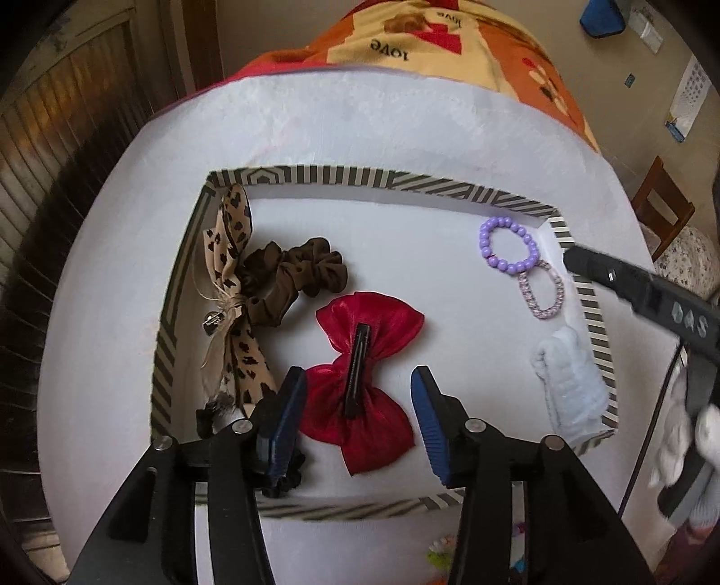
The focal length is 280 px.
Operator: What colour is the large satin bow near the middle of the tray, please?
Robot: The satin bow is deep red.
Operator: Which of the surface at (279, 155) and the pale blue fluffy scrunchie at (567, 382) is at the front, depth-wise?
Robot: The pale blue fluffy scrunchie at (567, 382)
Operator: Please tell me the depth of the striped-rim tray at (360, 173) as seen from the camera. Report lengths in inches.
Robot: Roughly 7.8 inches
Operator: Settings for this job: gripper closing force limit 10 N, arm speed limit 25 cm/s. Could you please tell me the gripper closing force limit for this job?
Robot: The gripper closing force limit is 10 N.
Operator: Is the leopard-print bow at (231, 252) less than 3 inches from the camera? True or false?
Robot: False
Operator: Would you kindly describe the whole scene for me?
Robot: A shallow tray with a striped rim sits on a white surface and holds a satin bow, scrunchies, an animal-print ribbon and beaded bracelets. Black gripper jaws extend over it from the bottom, and another dark tool comes in from the right. A colourful patterned cloth and a wooden chair can be seen in the background.
Operator: Is the distance from the camera to the surface at (564, 301) smaller than the distance from the camera to the brown scrunchie at (292, 274)? True or false?
Robot: False
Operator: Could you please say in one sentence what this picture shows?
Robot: The picture shows a shallow white tray of hair accessories and bracelets on a white surface, with black gripper jaws reaching in from the bottom edge.
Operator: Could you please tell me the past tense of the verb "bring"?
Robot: The past tense of "bring" is "brought".
